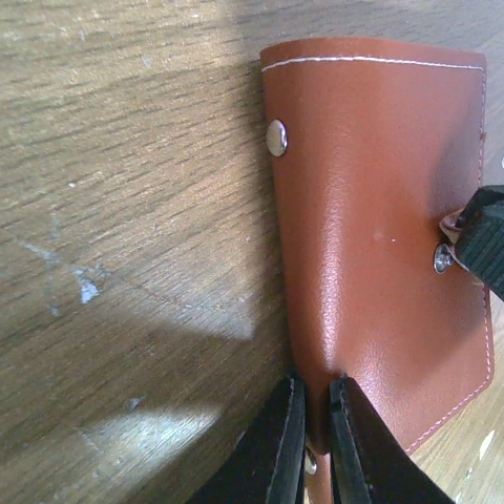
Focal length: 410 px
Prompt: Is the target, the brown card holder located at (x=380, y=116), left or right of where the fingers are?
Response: Right.

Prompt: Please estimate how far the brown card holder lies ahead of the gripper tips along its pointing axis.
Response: 1.5 centimetres.

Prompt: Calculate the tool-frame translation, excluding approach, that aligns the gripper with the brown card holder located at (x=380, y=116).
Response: 1.3 centimetres to the right, 6.2 centimetres up.

